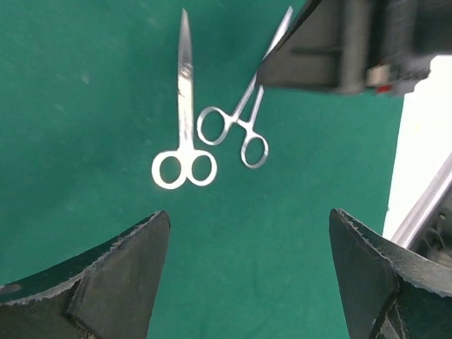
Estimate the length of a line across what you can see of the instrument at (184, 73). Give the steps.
Actual size ~ 13.4 cm
Edge pixels: (184, 9), (184, 182)
Size in pixels = 182 - 9 = 173 px
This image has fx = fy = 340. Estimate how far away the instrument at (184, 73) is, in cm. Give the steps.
Depth = focal length * actual size / size in pixels = 340 * 13.4 / 173 = 26.3 cm
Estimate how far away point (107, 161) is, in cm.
23.2
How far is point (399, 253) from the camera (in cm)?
9.4
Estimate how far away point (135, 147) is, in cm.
24.3
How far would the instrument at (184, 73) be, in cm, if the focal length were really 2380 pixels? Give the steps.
Depth = focal length * actual size / size in pixels = 2380 * 13.4 / 173 = 184.3 cm
